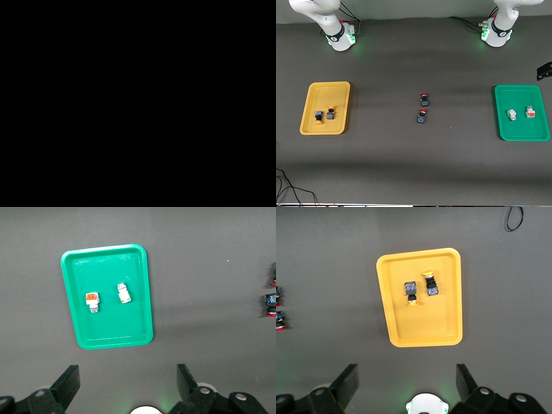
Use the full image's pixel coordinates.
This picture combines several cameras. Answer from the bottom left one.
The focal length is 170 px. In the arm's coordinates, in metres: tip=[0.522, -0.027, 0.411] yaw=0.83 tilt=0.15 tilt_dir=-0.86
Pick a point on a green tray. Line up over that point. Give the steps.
Green tray: pixel (112, 330)
Spot straight below the gripper: (138, 302)
Error right in the image ≈ -0.094 m
Error up in the image ≈ -0.100 m
Image right, in the arm's axes = (cos(yaw), sin(yaw)) = (cos(0.83), sin(0.83)) = (0.675, 0.738)
Image up, in the arm's axes = (-sin(yaw), cos(yaw)) = (-0.738, 0.675)
Move = error right × image right + error up × image up = -0.094 × (0.675, 0.738) + (-0.100) × (-0.738, 0.675) = (0.010, -0.137) m
New position = tip + move = (0.522, -0.027) + (0.010, -0.137) = (0.532, -0.164) m
Length of the move = √(0.010² + (-0.137)²) = 0.137 m
Lined up to begin with (within 0.02 m)? 0.137 ≥ 0.02, so no
